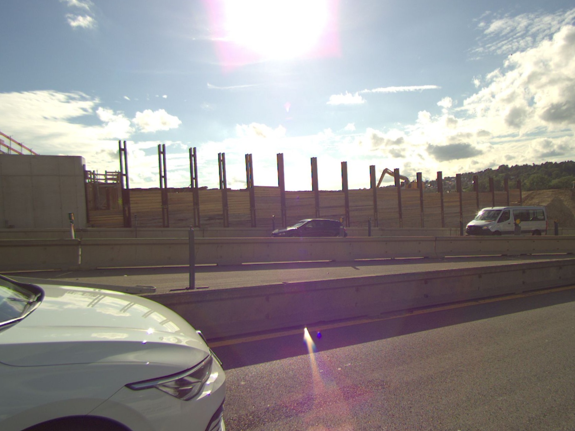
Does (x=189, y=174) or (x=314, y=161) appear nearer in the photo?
(x=189, y=174)

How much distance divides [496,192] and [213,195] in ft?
113

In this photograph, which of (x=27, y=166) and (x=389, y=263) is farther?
(x=27, y=166)

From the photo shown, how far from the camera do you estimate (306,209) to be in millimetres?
28111

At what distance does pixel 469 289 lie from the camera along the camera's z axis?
6793 mm

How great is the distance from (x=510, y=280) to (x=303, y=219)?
20848 millimetres

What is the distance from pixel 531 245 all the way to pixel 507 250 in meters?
1.46

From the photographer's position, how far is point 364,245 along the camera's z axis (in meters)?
13.0

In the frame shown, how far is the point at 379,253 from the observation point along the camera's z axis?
13.1 metres

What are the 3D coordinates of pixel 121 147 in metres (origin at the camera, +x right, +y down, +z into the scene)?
(-9.72, -3.83, 21.77)

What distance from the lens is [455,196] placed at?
1489 inches

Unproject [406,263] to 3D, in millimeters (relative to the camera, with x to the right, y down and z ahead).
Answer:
(3760, 1449, 11339)

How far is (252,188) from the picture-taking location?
2587cm

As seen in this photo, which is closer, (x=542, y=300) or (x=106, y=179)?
(x=542, y=300)

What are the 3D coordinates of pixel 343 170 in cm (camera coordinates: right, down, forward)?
(464, -365, 3016)

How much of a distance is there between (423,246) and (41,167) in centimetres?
2013

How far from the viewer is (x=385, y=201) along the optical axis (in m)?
32.6

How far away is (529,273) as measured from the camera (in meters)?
7.82

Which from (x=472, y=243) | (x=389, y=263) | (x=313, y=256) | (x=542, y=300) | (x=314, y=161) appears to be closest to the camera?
(x=542, y=300)

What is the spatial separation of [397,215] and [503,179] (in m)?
18.9

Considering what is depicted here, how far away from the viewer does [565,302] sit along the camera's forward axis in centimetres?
644

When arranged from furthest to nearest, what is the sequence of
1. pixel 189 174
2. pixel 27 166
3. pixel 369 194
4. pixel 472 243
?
pixel 369 194, pixel 189 174, pixel 27 166, pixel 472 243

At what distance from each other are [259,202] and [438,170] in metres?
20.6
